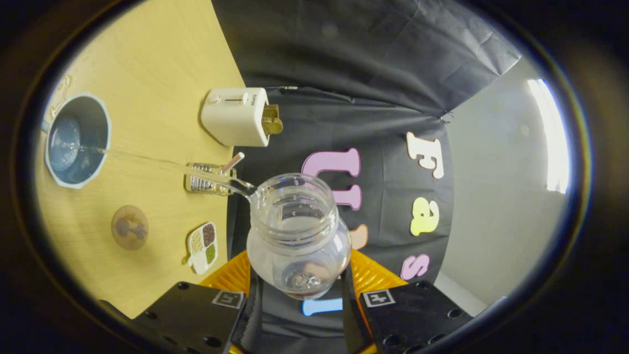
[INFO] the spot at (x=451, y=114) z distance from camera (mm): 1023
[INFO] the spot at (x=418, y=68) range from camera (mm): 620
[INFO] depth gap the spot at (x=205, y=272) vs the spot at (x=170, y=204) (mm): 98
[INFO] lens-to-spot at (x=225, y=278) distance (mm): 84
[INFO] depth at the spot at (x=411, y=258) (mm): 820
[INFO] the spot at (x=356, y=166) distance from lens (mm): 874
